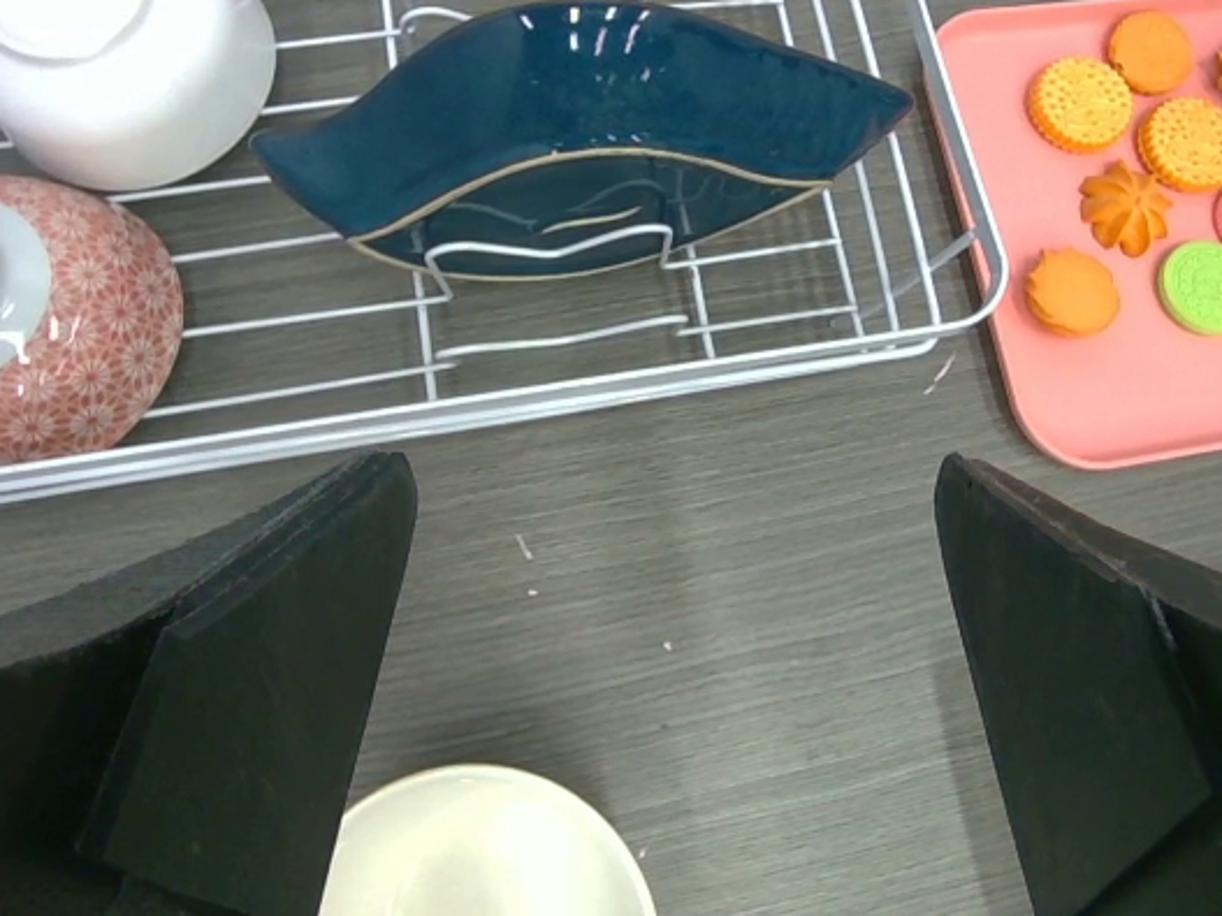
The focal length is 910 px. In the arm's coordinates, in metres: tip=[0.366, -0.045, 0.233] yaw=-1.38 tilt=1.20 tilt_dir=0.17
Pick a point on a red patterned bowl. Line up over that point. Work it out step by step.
Red patterned bowl: at (66, 291)
Going straight down, the gripper lands at: (637, 588)
Error right in the image ≈ -0.192 m
Error up in the image ≈ 0.088 m
Image right, in the arm's axes = (cos(yaw), sin(yaw)) = (cos(-1.38), sin(-1.38)) = (0.190, -0.982)
Image up, in the arm's axes = (-sin(yaw), cos(yaw)) = (0.982, 0.190)
Move = error right * image right + error up * image up = -0.192 * (0.190, -0.982) + 0.088 * (0.982, 0.190) = (0.050, 0.205) m
Target = tip + move = (0.366, -0.045) + (0.050, 0.205) = (0.416, 0.160) m
Distance to move = sqrt(0.050^2 + 0.205^2) = 0.211 m
Lined up before moving (within 0.02 m)? 0.211 >= 0.02, so no
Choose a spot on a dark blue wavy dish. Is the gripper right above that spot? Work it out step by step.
Dark blue wavy dish: at (548, 126)
Going straight down, the gripper lands at: (637, 588)
Error right in the image ≈ -0.031 m
Error up in the image ≈ 0.114 m
Image right, in the arm's axes = (cos(yaw), sin(yaw)) = (cos(-1.38), sin(-1.38)) = (0.190, -0.982)
Image up, in the arm's axes = (-sin(yaw), cos(yaw)) = (0.982, 0.190)
Move = error right * image right + error up * image up = -0.031 * (0.190, -0.982) + 0.114 * (0.982, 0.190) = (0.106, 0.052) m
Target = tip + move = (0.366, -0.045) + (0.106, 0.052) = (0.472, 0.007) m
Distance to move = sqrt(0.106^2 + 0.052^2) = 0.118 m
Lined up (within 0.02 m)? 0.118 >= 0.02, so no
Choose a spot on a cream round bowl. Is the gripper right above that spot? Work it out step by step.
Cream round bowl: at (112, 40)
Going straight down, the gripper lands at: (637, 588)
Error right in the image ≈ -0.186 m
Error up in the image ≈ 0.174 m
Image right, in the arm's axes = (cos(yaw), sin(yaw)) = (cos(-1.38), sin(-1.38)) = (0.190, -0.982)
Image up, in the arm's axes = (-sin(yaw), cos(yaw)) = (0.982, 0.190)
Move = error right * image right + error up * image up = -0.186 * (0.190, -0.982) + 0.174 * (0.982, 0.190) = (0.136, 0.216) m
Target = tip + move = (0.366, -0.045) + (0.136, 0.216) = (0.502, 0.171) m
Distance to move = sqrt(0.136^2 + 0.216^2) = 0.255 m
Lined up (within 0.02 m)? 0.255 >= 0.02, so no
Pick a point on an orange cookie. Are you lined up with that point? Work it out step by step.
Orange cookie: at (1079, 105)
Going straight down, the gripper lands at: (637, 588)
Error right in the image ≈ 0.198 m
Error up in the image ≈ 0.216 m
Image right, in the arm's axes = (cos(yaw), sin(yaw)) = (cos(-1.38), sin(-1.38)) = (0.190, -0.982)
Image up, in the arm's axes = (-sin(yaw), cos(yaw)) = (0.982, 0.190)
Move = error right * image right + error up * image up = 0.198 * (0.190, -0.982) + 0.216 * (0.982, 0.190) = (0.250, -0.153) m
Target = tip + move = (0.366, -0.045) + (0.250, -0.153) = (0.616, -0.198) m
Distance to move = sqrt(0.250^2 + (-0.153)^2) = 0.293 m
Lined up (within 0.02 m)? 0.293 >= 0.02, so no
